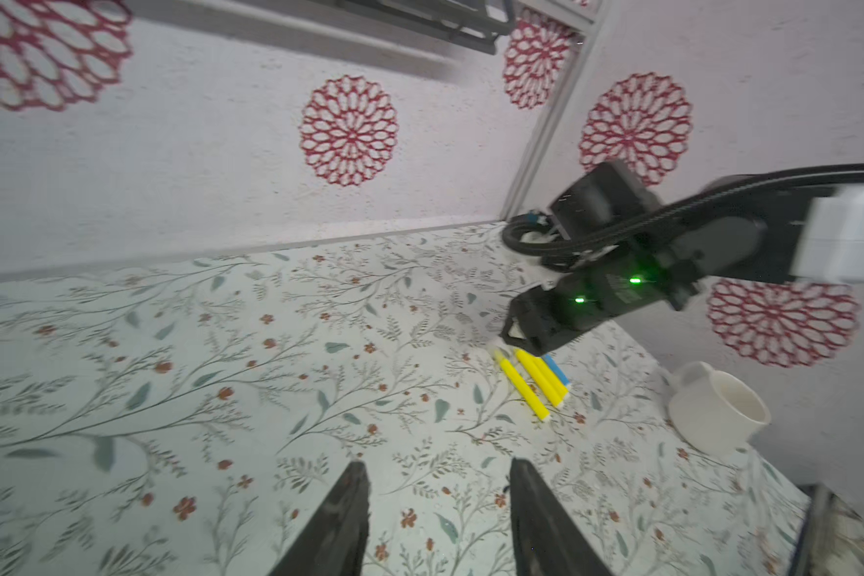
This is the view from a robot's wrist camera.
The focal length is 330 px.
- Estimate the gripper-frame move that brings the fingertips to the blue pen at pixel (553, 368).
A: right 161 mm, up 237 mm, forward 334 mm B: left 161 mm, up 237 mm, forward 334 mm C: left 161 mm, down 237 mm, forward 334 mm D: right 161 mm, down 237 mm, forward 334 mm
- D
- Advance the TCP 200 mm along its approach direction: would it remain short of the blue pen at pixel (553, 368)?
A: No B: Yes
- B
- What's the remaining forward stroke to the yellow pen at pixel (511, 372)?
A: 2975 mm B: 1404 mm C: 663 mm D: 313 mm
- D
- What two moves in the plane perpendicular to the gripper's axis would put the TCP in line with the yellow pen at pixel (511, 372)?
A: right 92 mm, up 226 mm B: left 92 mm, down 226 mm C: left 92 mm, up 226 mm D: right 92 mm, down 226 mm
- D
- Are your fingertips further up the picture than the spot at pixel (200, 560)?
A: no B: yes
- B
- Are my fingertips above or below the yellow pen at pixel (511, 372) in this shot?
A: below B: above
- A
